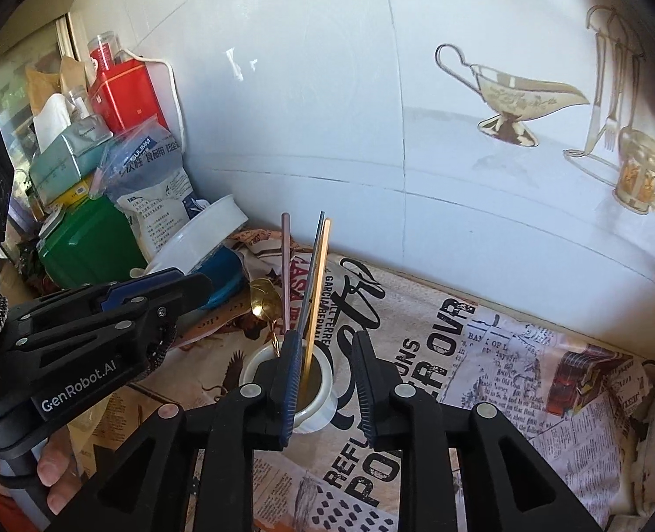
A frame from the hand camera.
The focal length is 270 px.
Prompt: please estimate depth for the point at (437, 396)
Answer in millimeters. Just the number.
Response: 279

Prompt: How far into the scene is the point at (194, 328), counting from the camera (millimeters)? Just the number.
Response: 373

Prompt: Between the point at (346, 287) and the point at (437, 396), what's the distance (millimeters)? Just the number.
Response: 209

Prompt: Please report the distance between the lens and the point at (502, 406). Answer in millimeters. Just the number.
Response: 246

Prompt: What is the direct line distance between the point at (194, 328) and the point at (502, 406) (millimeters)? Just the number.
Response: 445

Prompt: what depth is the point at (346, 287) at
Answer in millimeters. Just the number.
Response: 413

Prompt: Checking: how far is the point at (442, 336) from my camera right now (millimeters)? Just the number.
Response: 332

